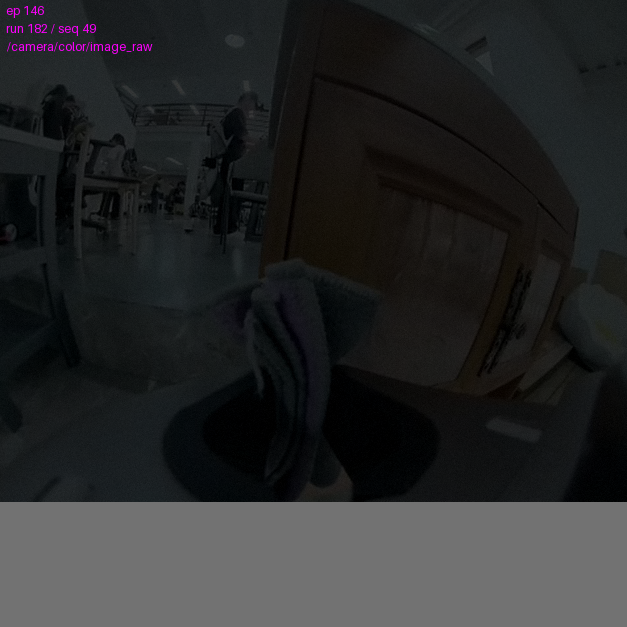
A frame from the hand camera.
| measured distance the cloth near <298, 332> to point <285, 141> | 9.1 centimetres. |
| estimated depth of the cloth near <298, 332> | 7.2 centimetres. |
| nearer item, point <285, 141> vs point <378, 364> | Point <285, 141>. |
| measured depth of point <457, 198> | 13.6 centimetres. |
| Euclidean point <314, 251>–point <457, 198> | 12.1 centimetres. |
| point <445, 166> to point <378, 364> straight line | 16.4 centimetres. |
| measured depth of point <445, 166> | 12.5 centimetres. |
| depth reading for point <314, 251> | 11.2 centimetres. |
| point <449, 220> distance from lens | 14.2 centimetres. |
